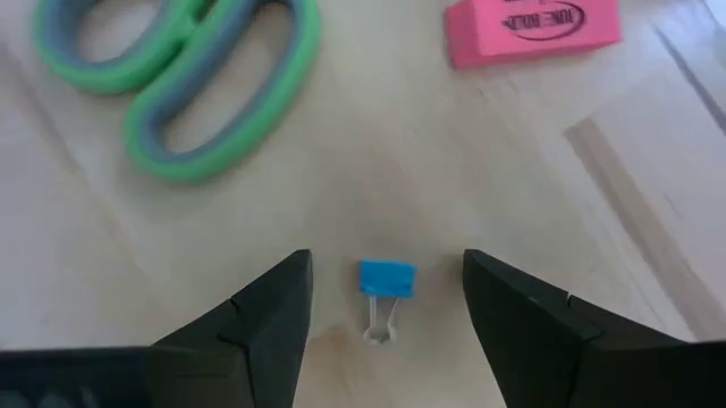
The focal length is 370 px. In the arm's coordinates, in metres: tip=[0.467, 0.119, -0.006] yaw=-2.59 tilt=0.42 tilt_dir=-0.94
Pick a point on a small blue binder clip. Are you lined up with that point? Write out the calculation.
Small blue binder clip: at (386, 281)
Where the gripper would land: (395, 265)
Error right in the image: about -0.003 m
Error up in the image: about -0.004 m
Image right, in the arm's axes = (cos(yaw), sin(yaw)) = (cos(-2.59), sin(-2.59)) = (-0.852, -0.524)
Image up, in the arm's axes = (-sin(yaw), cos(yaw)) = (0.524, -0.852)
Move = error right * image right + error up * image up = -0.003 * (-0.852, -0.524) + (-0.004) * (0.524, -0.852) = (0.000, 0.005) m
Target = tip + move = (0.467, 0.119) + (0.000, 0.005) = (0.467, 0.124) m
Length of the move = sqrt(0.000^2 + 0.005^2) = 0.005 m
Lined up (within 0.02 m)? 0.005 < 0.02, so yes
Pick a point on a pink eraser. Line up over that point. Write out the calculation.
Pink eraser: at (531, 27)
Where the gripper would land: (395, 265)
Error right in the image: about 0.040 m
Error up in the image: about 0.071 m
Image right, in the arm's axes = (cos(yaw), sin(yaw)) = (cos(-2.59), sin(-2.59)) = (-0.852, -0.524)
Image up, in the arm's axes = (-sin(yaw), cos(yaw)) = (0.524, -0.852)
Move = error right * image right + error up * image up = 0.040 * (-0.852, -0.524) + 0.071 * (0.524, -0.852) = (0.003, -0.081) m
Target = tip + move = (0.467, 0.119) + (0.003, -0.081) = (0.470, 0.038) m
Length of the move = sqrt(0.003^2 + (-0.081)^2) = 0.081 m
Lined up to begin with (within 0.02 m)? 0.081 >= 0.02, so no
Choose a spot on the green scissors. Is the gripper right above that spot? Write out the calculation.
Green scissors: at (182, 84)
Where the gripper would land: (395, 265)
Error right in the image: about -0.063 m
Error up in the image: about 0.053 m
Image right, in the arm's axes = (cos(yaw), sin(yaw)) = (cos(-2.59), sin(-2.59)) = (-0.852, -0.524)
Image up, in the arm's axes = (-sin(yaw), cos(yaw)) = (0.524, -0.852)
Move = error right * image right + error up * image up = -0.063 * (-0.852, -0.524) + 0.053 * (0.524, -0.852) = (0.081, -0.012) m
Target = tip + move = (0.467, 0.119) + (0.081, -0.012) = (0.548, 0.107) m
Length of the move = sqrt(0.081^2 + (-0.012)^2) = 0.082 m
Lined up (within 0.02 m)? 0.082 >= 0.02, so no
